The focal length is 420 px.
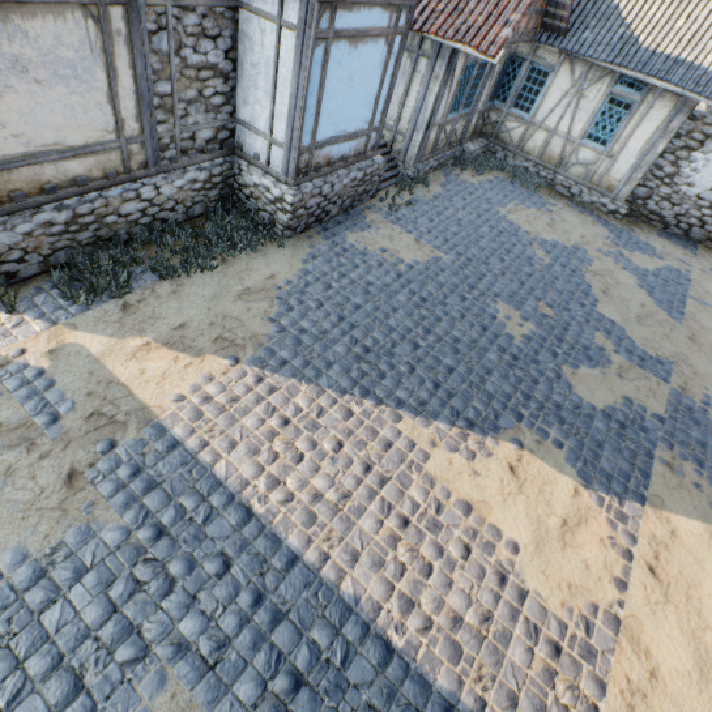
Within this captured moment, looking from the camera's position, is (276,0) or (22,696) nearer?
(22,696)

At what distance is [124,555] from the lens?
423 centimetres

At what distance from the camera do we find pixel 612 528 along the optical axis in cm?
589

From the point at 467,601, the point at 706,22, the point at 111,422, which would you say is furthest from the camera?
the point at 706,22

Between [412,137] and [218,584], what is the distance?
1106 cm

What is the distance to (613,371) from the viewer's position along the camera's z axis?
26.9ft

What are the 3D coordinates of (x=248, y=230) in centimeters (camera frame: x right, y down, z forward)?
(-217, -252, 825)

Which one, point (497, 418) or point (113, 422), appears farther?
point (497, 418)

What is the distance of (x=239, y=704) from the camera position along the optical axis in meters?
3.73

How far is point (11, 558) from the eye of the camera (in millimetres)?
3966

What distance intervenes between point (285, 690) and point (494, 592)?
2498mm

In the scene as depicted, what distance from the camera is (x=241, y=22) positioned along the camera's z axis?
6.85 meters

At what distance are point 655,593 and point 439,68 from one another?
10901 millimetres

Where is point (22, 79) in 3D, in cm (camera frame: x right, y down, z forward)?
(-419, -348, 497)

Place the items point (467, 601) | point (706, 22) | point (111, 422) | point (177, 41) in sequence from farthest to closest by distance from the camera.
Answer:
point (706, 22), point (177, 41), point (111, 422), point (467, 601)

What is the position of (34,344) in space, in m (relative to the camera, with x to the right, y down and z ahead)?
(-4.45, -0.17, 5.56)

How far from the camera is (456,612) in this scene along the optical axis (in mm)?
4691

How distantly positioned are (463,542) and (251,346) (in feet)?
13.2

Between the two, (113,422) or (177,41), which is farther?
(177,41)

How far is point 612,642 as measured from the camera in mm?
4907

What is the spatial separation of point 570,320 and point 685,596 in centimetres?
514

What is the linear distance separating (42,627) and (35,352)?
3.44 metres

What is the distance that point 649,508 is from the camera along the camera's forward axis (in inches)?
247
